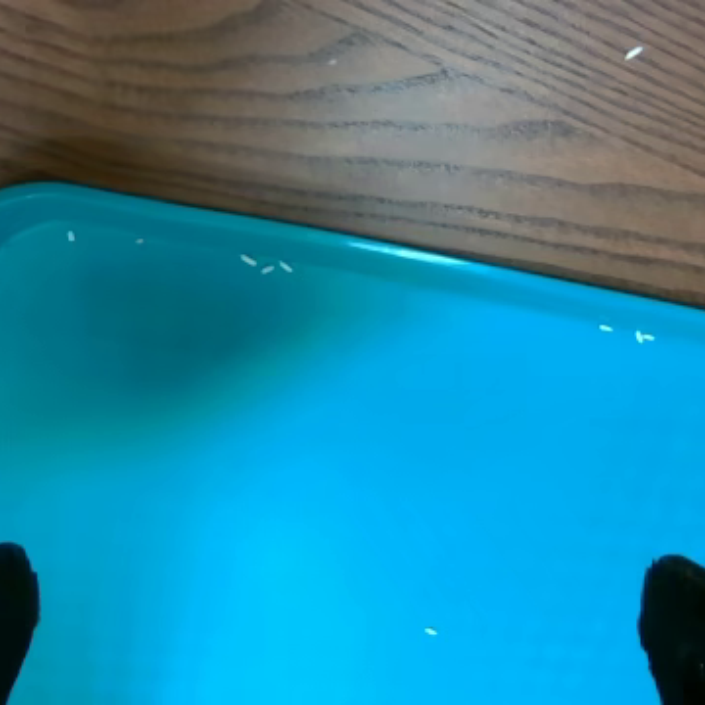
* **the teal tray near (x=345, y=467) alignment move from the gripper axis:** right by 0.3 centimeters and down by 9.2 centimeters
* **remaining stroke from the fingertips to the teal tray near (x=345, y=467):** 15.4 centimeters
